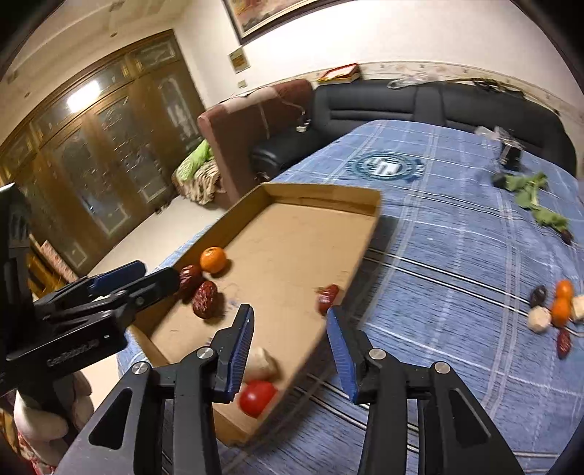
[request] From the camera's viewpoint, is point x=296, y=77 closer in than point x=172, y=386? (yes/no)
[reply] No.
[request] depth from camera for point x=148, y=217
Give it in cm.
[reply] Roughly 282.3 centimetres.
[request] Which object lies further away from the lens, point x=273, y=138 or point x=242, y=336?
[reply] Point x=273, y=138.
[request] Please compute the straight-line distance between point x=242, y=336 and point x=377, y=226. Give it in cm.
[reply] Roughly 23.7 centimetres.
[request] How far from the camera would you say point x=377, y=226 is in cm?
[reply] Roughly 27.3 centimetres.
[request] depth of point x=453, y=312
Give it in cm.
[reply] Roughly 16.4 centimetres.
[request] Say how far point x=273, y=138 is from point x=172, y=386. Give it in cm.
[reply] Roughly 165.1 centimetres.
